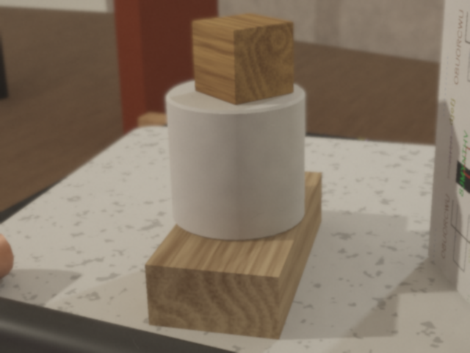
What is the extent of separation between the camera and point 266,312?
1.081 feet

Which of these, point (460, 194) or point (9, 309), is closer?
point (9, 309)

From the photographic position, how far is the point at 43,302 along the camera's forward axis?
0.367m

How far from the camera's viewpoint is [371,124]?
9.632 feet

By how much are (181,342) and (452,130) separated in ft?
0.521

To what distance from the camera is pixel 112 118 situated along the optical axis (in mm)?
3100

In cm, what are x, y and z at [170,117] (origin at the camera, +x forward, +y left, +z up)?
(35.3, 2.8, 2.6)

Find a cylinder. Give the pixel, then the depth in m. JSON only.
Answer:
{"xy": [236, 164], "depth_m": 0.341}

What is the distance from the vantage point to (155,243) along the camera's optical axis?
0.424 m

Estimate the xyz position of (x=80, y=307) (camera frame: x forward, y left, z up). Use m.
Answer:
(0.362, 0.070, -0.059)

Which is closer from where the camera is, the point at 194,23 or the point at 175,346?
the point at 175,346

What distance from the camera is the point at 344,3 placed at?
4149 mm

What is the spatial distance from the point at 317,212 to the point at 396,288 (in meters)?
0.071

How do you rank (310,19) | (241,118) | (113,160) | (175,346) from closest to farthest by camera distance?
(175,346), (241,118), (113,160), (310,19)

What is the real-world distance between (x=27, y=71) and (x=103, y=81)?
471 mm

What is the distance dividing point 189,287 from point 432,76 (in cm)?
343.0

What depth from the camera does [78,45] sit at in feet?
14.683

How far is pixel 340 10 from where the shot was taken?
164.64 inches
